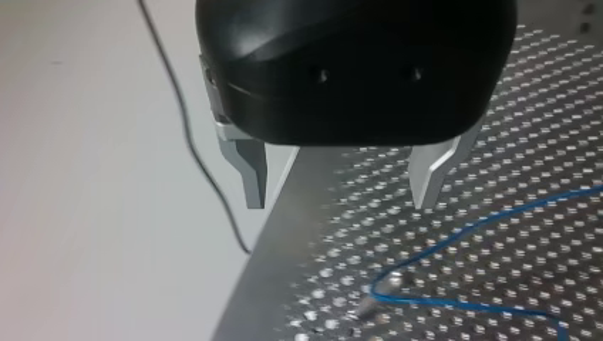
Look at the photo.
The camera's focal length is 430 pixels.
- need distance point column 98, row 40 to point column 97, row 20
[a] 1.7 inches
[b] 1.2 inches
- b
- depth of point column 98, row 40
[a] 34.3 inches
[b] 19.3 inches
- b
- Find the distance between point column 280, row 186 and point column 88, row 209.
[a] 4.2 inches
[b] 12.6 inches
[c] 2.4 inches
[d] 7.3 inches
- d
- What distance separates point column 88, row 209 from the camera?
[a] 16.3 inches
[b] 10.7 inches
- a
